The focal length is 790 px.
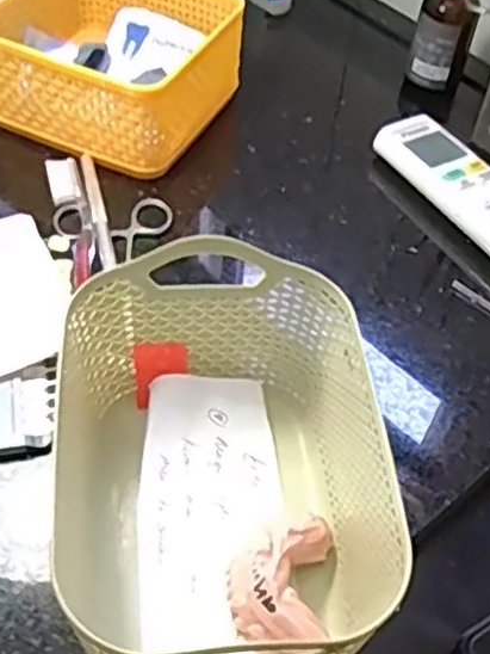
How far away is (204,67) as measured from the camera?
0.502m

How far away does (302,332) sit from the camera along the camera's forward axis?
362 mm

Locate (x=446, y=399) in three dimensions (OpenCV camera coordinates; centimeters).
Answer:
(10.4, 3.7, 40.6)

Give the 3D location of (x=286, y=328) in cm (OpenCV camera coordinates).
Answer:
(1.9, 0.1, 36.6)

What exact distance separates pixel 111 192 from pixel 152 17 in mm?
143

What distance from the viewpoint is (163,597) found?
0.321 m

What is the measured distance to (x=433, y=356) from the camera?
0.425 m

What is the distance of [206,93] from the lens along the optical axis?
51.5 centimetres

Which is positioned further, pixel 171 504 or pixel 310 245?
pixel 310 245

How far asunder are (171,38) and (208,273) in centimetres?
27.4

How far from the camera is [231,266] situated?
0.344 metres

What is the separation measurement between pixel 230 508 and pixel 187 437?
0.127ft

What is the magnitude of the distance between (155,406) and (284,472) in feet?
0.220

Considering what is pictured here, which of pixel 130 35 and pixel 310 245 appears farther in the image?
pixel 130 35

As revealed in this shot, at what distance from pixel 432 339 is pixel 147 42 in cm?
28.6

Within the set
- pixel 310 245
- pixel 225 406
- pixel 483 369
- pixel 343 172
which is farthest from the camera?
pixel 343 172

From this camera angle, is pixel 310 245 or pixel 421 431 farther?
pixel 310 245

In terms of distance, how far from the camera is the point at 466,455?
384 millimetres

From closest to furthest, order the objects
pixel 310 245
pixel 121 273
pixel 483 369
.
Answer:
pixel 121 273, pixel 483 369, pixel 310 245

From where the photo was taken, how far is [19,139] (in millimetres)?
528

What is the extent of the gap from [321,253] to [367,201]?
6.2 cm

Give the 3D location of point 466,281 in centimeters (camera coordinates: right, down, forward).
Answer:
(12.9, -2.7, 46.2)

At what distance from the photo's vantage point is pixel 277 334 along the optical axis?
36.8 centimetres
